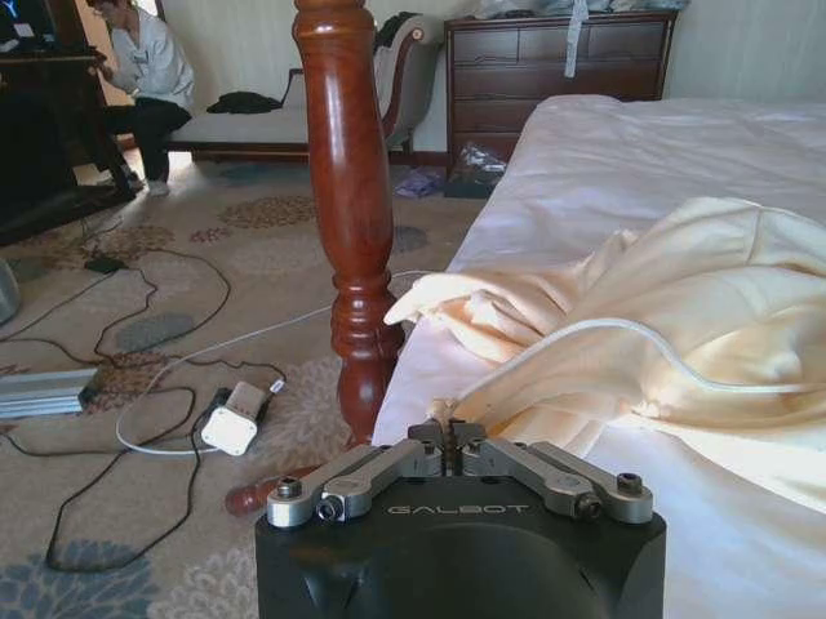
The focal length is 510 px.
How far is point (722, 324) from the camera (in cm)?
25.7
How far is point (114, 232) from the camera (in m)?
2.522
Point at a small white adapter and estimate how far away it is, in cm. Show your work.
Pixel: (230, 428)
Endpoints: (219, 448), (255, 386)
Size in pixels = √((255 - 219)² + (448 - 386)²) = 72 px
Real size ≈ 16.9 cm
Depth = focal length × real size / size in pixels = 510 × 16.9 / 72 = 119.7 cm
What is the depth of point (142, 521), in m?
0.992
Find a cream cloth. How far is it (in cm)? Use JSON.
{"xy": [727, 276], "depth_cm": 26.8}
